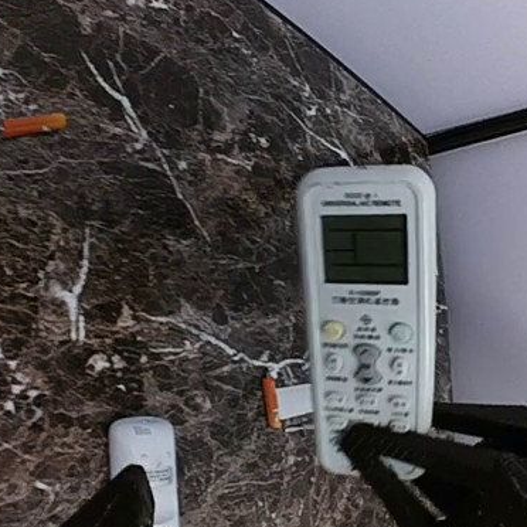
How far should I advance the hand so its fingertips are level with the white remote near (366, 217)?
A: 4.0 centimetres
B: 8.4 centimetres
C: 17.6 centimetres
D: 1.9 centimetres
B
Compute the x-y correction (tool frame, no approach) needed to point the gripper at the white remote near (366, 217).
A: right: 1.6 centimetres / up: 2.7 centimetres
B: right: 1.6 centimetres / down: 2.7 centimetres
A
